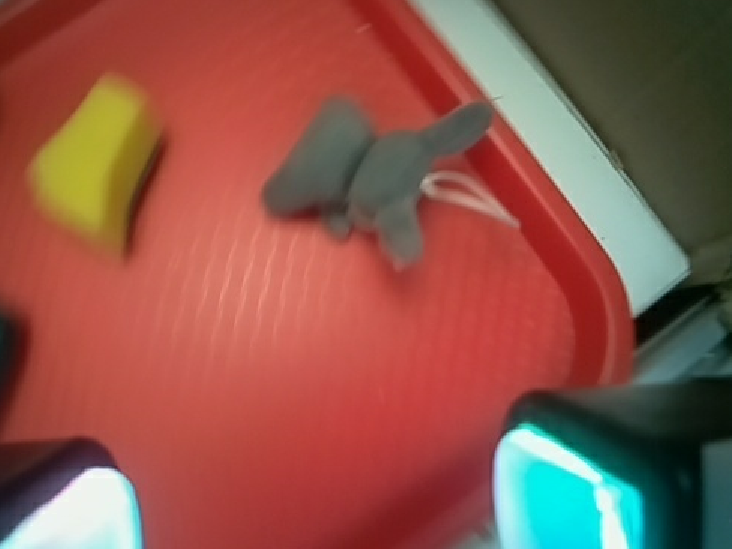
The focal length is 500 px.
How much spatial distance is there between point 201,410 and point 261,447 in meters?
0.029

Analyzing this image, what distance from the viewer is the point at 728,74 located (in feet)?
0.552

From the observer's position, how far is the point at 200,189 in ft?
0.694

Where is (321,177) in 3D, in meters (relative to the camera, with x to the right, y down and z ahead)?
(-0.017, -0.037, 0.188)

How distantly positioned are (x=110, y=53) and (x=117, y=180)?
0.077 meters

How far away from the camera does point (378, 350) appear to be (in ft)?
0.681

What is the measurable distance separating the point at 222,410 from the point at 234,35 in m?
0.168

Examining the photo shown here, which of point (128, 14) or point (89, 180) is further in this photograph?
point (128, 14)

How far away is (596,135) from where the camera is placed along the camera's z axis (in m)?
0.233

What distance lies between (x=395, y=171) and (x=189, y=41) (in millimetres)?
124

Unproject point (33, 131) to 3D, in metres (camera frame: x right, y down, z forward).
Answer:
(-0.151, -0.066, 0.209)

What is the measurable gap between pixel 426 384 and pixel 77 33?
227 mm

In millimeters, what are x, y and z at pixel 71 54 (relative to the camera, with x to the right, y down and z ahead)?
(-137, -104, 216)

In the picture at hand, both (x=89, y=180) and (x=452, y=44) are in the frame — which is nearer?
(x=89, y=180)

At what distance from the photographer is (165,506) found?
0.190 meters

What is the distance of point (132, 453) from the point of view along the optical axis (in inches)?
7.56

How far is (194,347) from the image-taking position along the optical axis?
0.659 feet

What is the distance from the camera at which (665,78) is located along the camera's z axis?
0.190 metres

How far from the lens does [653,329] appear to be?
0.223 metres
